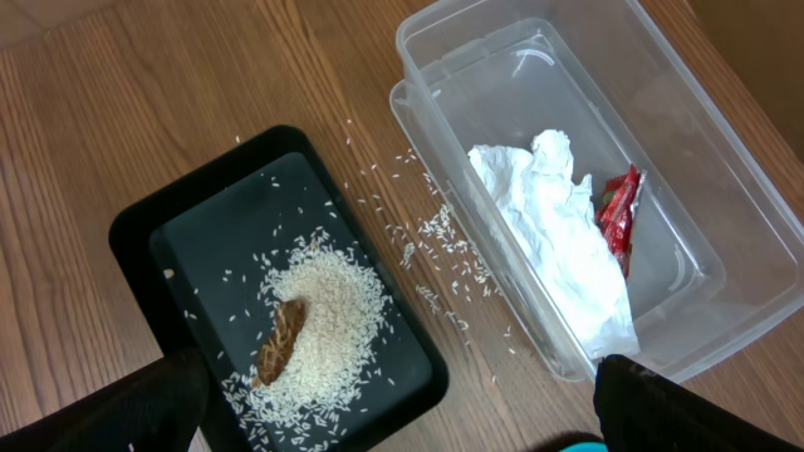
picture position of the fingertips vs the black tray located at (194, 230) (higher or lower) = lower
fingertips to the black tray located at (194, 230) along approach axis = 26.6cm
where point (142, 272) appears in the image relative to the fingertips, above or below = above
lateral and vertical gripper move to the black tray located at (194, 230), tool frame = left: 19.4cm / down: 9.6cm
